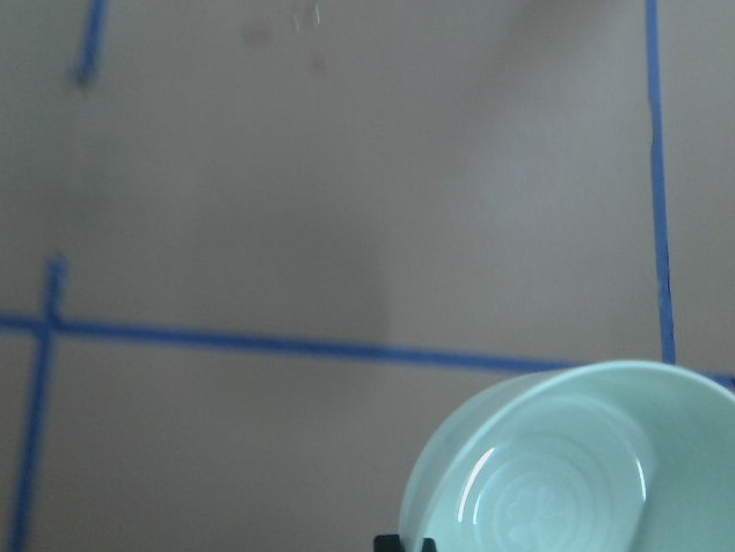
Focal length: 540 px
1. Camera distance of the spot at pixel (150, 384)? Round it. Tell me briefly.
37 cm, roughly.
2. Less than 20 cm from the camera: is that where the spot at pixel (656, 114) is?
No.
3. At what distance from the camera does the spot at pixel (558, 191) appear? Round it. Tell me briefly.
43 cm or so.
